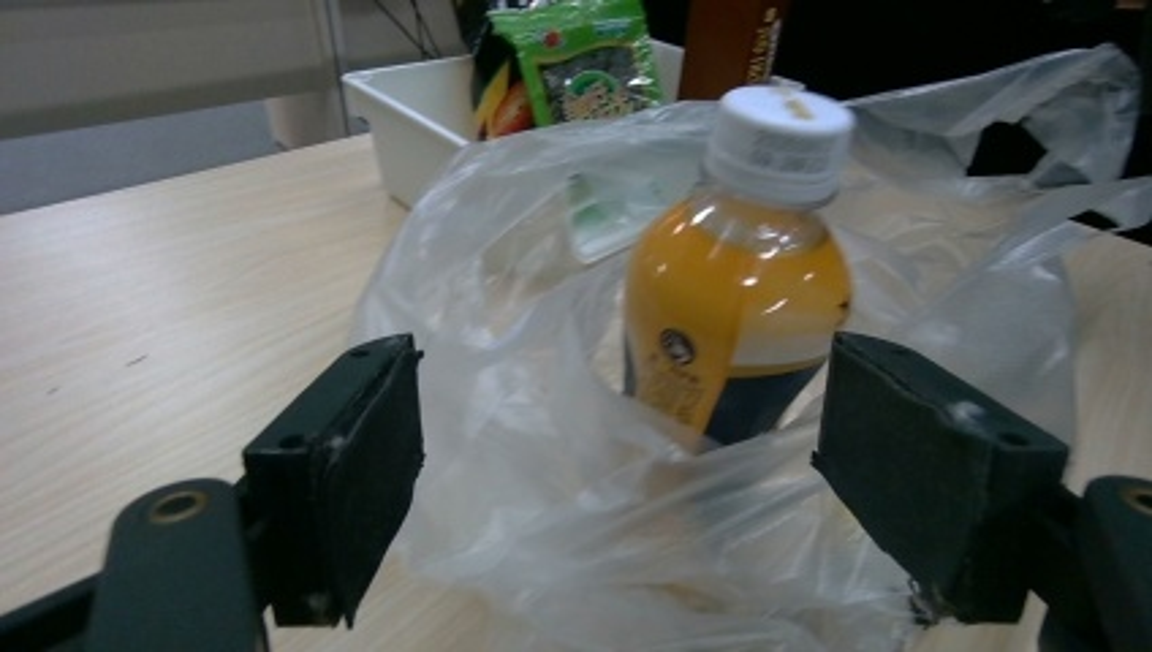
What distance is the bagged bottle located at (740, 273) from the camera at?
I'd say 136 millimeters.

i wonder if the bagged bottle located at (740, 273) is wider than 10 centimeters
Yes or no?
no

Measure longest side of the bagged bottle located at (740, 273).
I'd say 86 millimeters.

